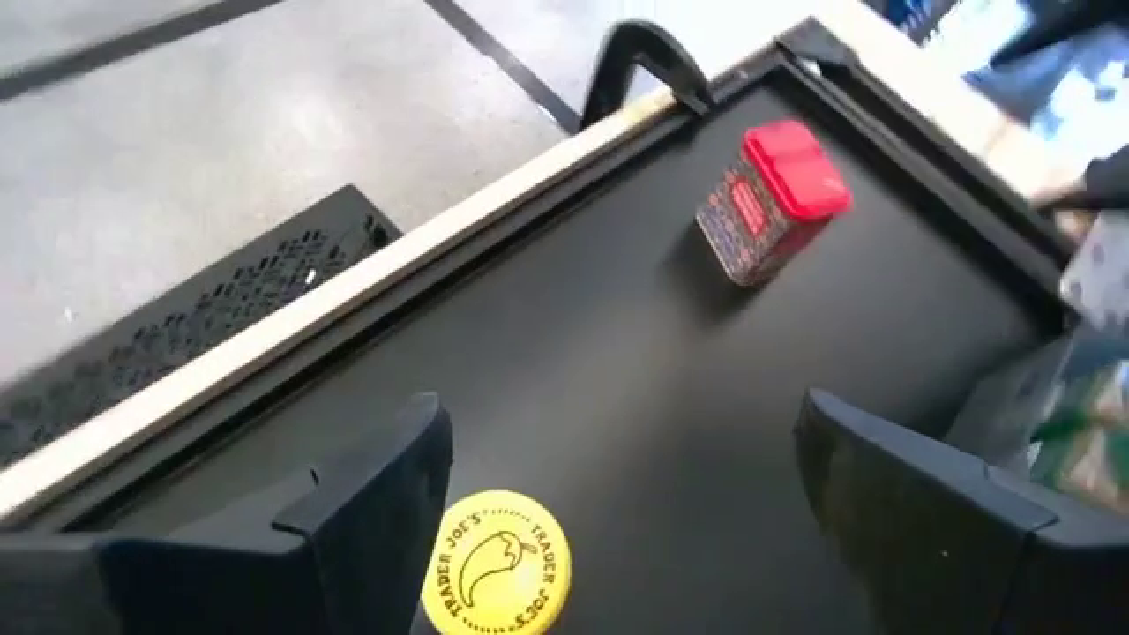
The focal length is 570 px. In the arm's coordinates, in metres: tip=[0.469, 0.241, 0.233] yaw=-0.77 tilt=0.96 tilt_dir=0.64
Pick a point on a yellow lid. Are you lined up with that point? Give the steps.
Yellow lid: pixel (503, 561)
Spot straight below the gripper: (544, 534)
Error right in the image ~ -0.013 m
Error up in the image ~ -0.008 m
Image right, in the arm's axes = (cos(yaw), sin(yaw)) = (cos(-0.77), sin(-0.77)) = (0.718, -0.696)
Image up, in the arm's axes = (-sin(yaw), cos(yaw)) = (0.696, 0.718)
Move = error right * image right + error up * image up = -0.013 * (0.718, -0.696) + (-0.008) * (0.696, 0.718) = (-0.015, 0.003) m
New position = tip + move = (0.469, 0.241) + (-0.015, 0.003) = (0.454, 0.244) m
Distance to move = sqrt((-0.015)**2 + 0.003**2) = 0.015 m
Lined up (within 0.02 m)? 0.015 < 0.02, so yes
